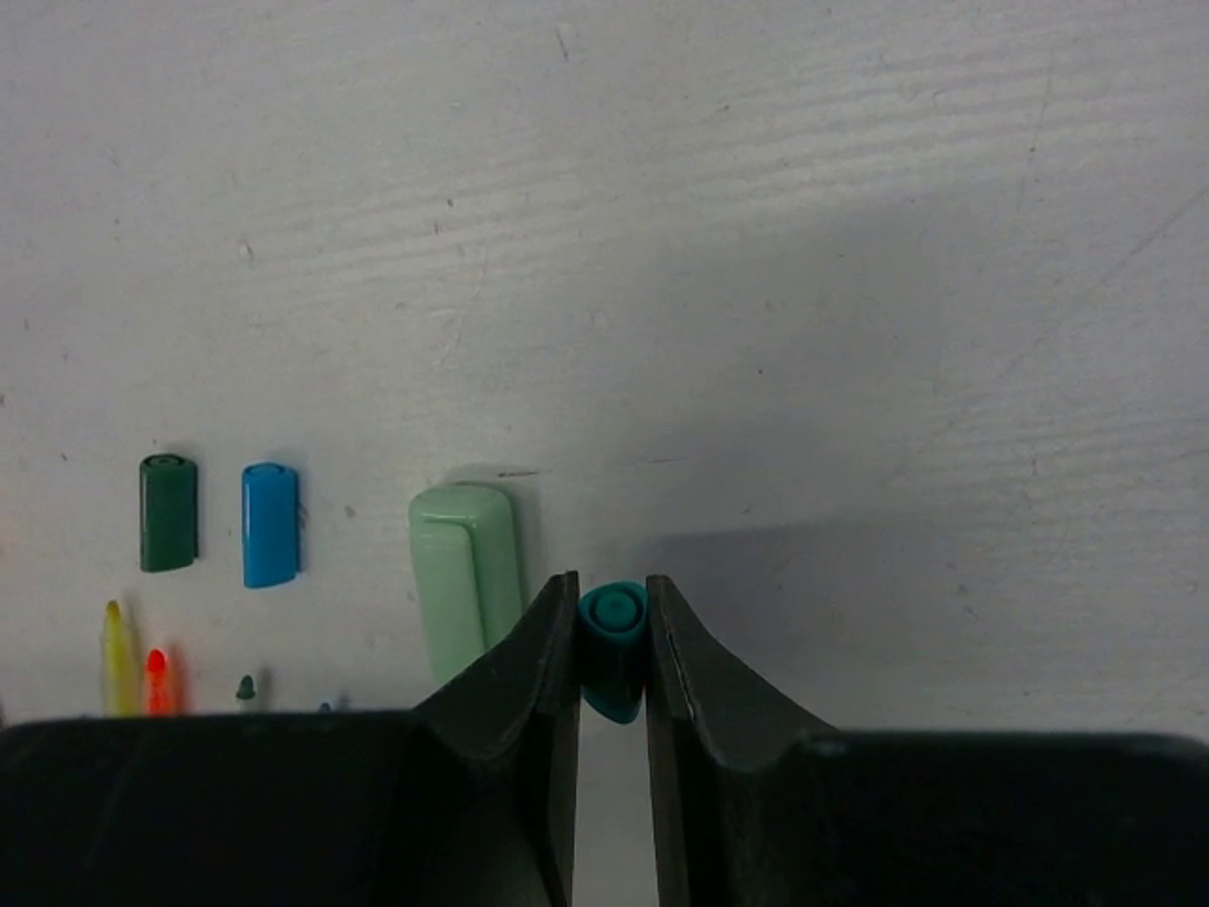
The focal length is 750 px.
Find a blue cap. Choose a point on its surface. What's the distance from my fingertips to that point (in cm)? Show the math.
Where the fingertips would meet: at (612, 554), depth ≈ 14.9 cm
Blue cap: at (271, 482), depth ≈ 18.1 cm
Ahead = object depth − fingertip depth = 18.1 − 14.9 = 3.2 cm
Right of the fingertips ≈ -8.4 cm
Down from the fingertips ≈ -1.4 cm
Straight-line distance = √(ahead² + right² + down²) = √(3.2² + (-8.4)² + (-1.4)²) = 9.1 cm
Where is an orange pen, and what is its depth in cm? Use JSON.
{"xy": [157, 679], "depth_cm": 21.5}
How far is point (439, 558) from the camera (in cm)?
16.2
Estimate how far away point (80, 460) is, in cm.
20.7
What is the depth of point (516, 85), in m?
0.143
